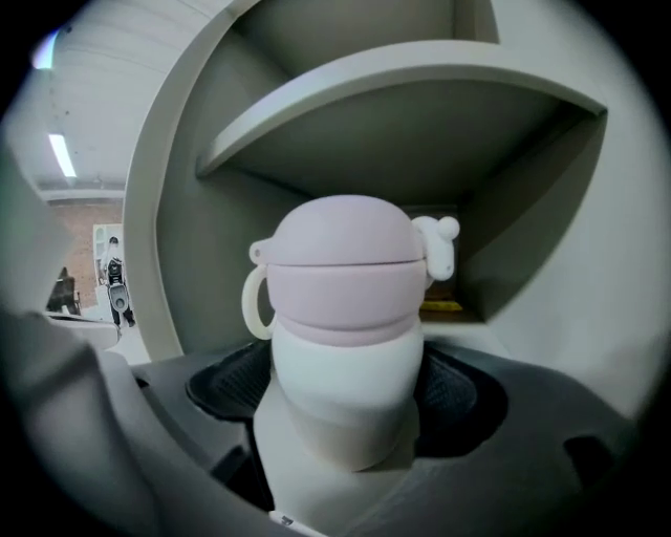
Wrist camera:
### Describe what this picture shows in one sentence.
A wide-angle view from a gripper shows a white cup with a lilac lid and a pale ring handle between dark gripper pads, in front of a light grey shelf unit, with part of a room visible on the left.

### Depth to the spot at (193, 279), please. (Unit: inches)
4.1 inches

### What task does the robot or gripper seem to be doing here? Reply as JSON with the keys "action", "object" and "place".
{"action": "picking up or placing", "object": "cup with a lilac lid", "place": "shelf"}

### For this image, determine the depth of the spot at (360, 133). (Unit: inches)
4.0 inches

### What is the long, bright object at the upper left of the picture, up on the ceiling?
A ceiling light

